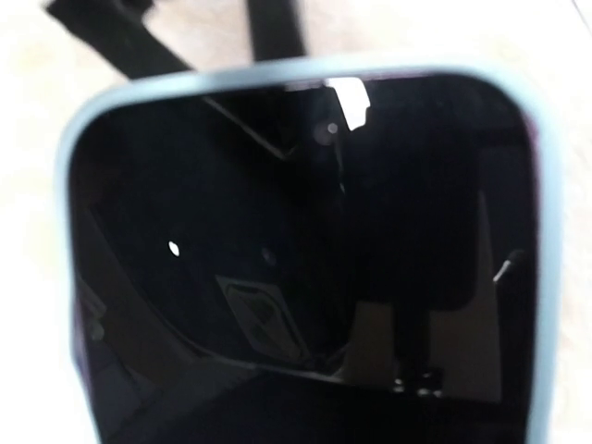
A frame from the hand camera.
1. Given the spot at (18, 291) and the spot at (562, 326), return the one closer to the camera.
the spot at (18, 291)
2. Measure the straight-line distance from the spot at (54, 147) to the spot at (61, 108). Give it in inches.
around 1.0 inches
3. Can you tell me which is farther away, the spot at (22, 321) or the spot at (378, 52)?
the spot at (378, 52)
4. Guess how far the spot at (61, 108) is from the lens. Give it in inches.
around 9.8 inches
